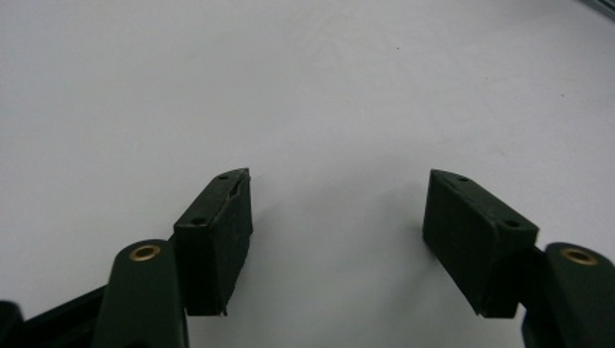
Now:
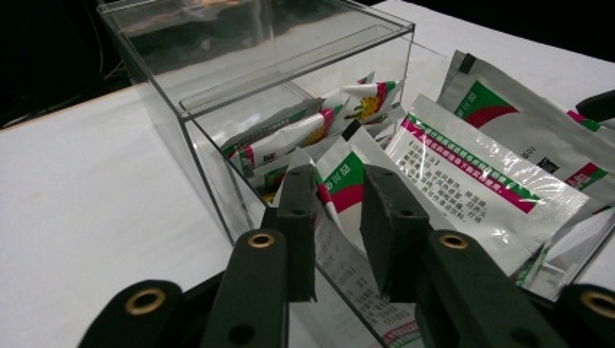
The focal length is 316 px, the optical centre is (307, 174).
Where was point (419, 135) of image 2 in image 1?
out of view
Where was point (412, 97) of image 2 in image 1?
out of view
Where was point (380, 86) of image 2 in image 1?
out of view
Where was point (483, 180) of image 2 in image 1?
out of view
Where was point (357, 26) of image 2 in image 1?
out of view
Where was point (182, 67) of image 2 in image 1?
out of view
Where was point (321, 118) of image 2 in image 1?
out of view
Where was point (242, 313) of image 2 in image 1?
on the gripper
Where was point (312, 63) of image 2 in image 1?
out of view
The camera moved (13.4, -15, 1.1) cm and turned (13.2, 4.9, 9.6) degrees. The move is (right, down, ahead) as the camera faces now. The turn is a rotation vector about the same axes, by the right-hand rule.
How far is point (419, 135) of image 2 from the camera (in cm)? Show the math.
Match in image 1: out of view, so can't triangulate
Depth ≈ 13.3 cm
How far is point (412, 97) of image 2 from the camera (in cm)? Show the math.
Match in image 1: out of view, so can't triangulate
Depth ≈ 20.9 cm
